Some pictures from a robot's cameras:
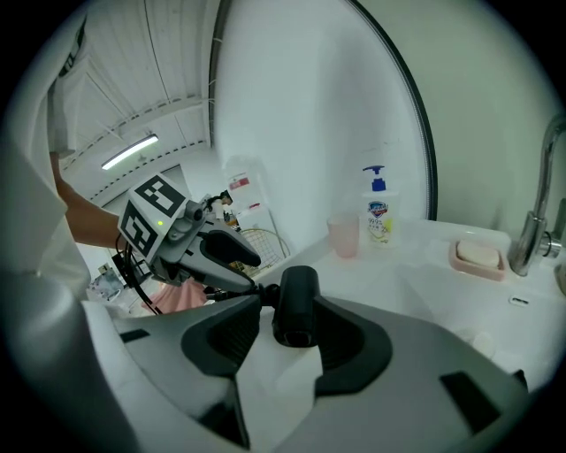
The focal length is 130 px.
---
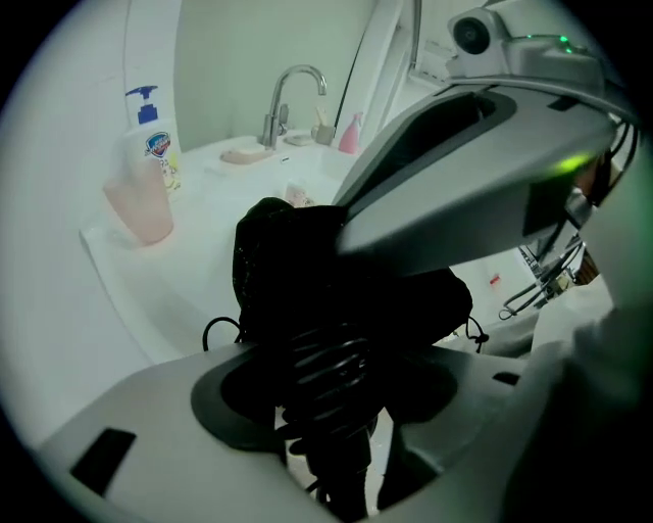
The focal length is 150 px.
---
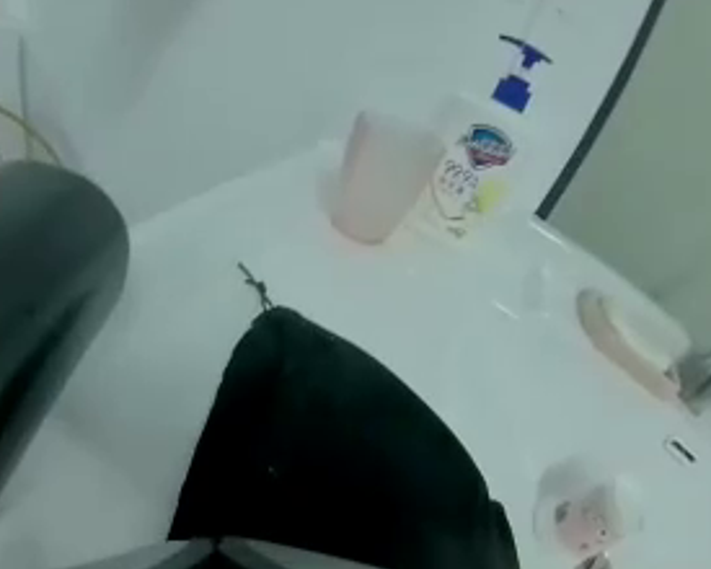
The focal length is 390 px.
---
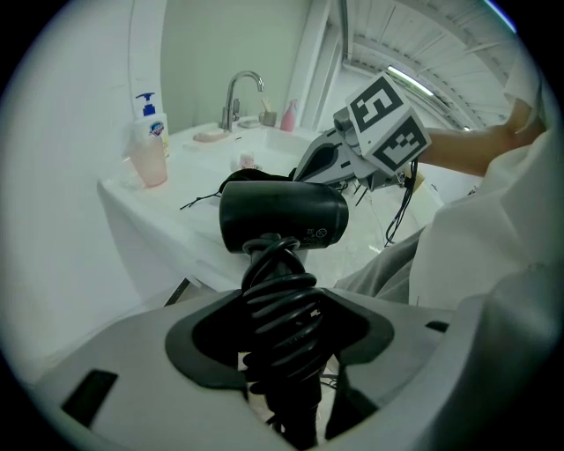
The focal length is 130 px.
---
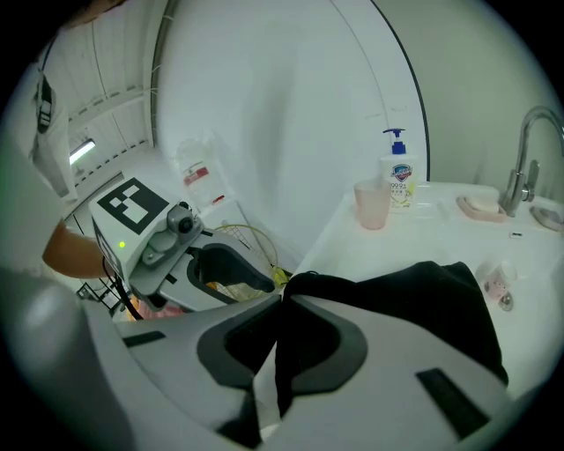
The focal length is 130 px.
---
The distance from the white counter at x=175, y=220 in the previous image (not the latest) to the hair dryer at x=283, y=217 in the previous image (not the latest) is 18.5 cm.
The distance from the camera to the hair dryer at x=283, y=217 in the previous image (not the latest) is 11.8 cm.
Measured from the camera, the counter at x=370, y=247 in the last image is 23.9 cm away.
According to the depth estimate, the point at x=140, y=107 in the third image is 59.8 cm from the camera.
